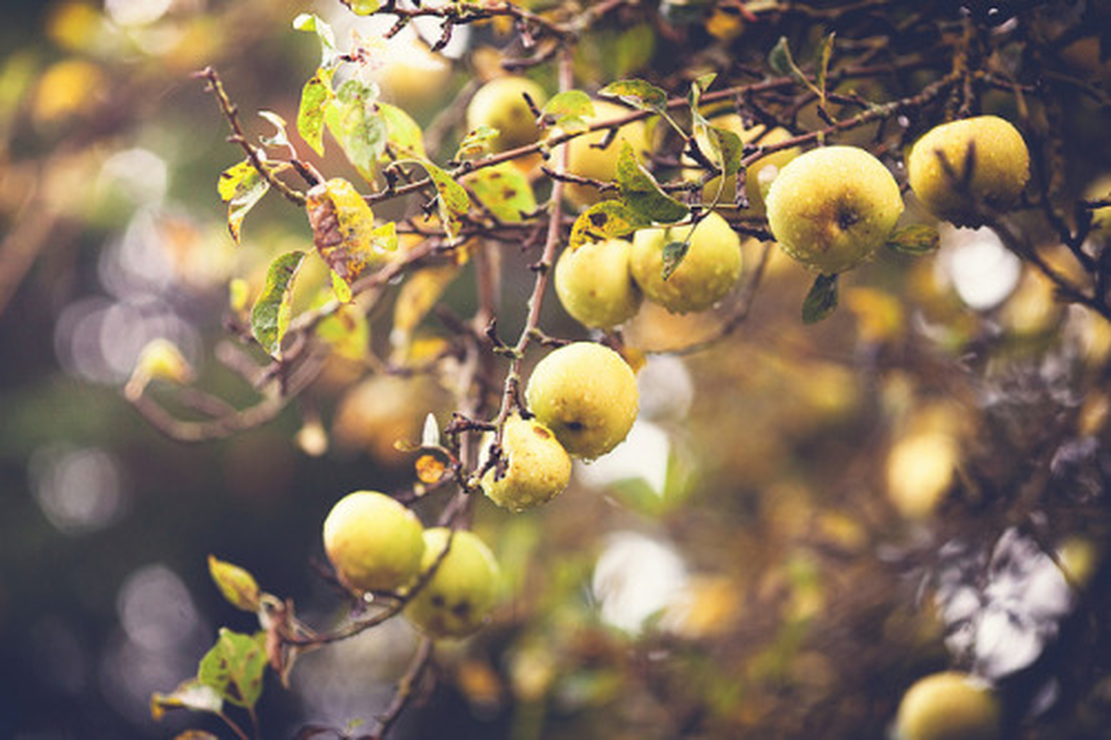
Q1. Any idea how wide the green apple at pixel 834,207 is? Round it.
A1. 6 cm

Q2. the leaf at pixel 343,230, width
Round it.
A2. 3 cm

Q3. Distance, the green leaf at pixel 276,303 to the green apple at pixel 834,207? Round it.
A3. 28 cm

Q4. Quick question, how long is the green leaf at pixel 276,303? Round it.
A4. 5 cm

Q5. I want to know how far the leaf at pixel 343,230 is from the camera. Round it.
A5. 55 cm

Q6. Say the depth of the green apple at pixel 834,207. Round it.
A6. 55 cm

